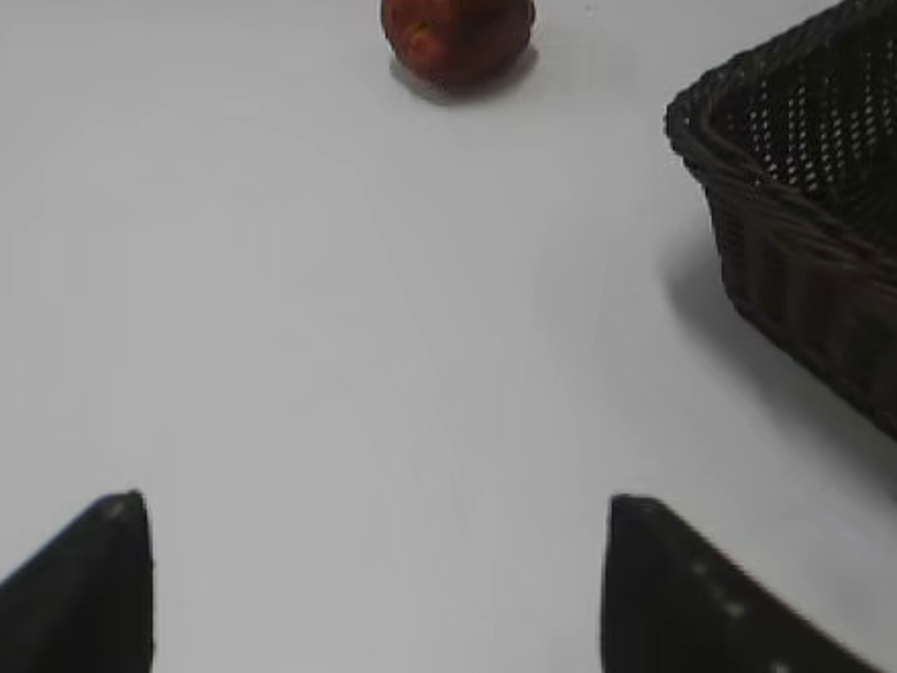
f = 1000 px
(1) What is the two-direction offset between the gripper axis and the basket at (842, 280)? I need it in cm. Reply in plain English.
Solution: The alignment correction needed for the basket at (842, 280) in the gripper's own frame is 15.9 cm to the right and 3.9 cm down.
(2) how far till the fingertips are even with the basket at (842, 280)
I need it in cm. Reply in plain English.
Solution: The along-axis distance from the fingertips to the basket at (842, 280) works out to 21.9 cm.
